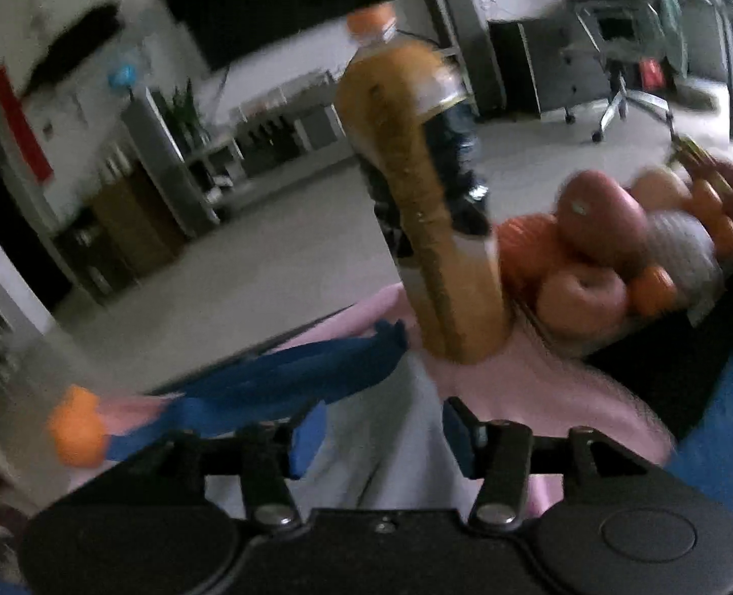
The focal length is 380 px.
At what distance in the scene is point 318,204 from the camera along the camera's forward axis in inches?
68.99

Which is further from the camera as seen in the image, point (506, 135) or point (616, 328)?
point (506, 135)

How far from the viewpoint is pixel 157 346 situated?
1.401 metres

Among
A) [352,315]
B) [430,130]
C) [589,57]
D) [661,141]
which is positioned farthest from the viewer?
[589,57]

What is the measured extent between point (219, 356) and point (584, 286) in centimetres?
115.4

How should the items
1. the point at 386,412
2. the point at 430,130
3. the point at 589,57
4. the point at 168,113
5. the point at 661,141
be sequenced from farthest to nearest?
the point at 168,113 → the point at 589,57 → the point at 661,141 → the point at 386,412 → the point at 430,130

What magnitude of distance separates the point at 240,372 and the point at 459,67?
1988 millimetres

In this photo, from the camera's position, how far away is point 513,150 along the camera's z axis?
147.7cm

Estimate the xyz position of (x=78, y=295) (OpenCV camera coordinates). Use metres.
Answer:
(-2.621, -0.059, 2.687)

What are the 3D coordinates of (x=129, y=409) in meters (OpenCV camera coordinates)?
(-0.324, 0.146, 0.421)

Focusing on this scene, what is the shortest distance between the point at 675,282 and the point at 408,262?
8.58 inches

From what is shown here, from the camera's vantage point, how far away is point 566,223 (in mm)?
263

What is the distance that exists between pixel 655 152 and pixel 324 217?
145.2 centimetres

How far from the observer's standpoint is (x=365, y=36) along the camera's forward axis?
0.199 m

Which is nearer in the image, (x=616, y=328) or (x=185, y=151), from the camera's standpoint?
(x=616, y=328)

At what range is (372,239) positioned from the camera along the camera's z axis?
1.330 m

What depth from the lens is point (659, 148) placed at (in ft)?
3.632

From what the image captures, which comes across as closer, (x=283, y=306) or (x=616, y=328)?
(x=616, y=328)

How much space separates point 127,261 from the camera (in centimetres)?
199.7

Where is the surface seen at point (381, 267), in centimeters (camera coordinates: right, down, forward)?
(4.7, -9.4, 118.5)

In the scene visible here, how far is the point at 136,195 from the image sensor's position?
178.2cm

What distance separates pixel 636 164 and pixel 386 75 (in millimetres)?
1395

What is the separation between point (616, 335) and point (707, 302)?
107mm
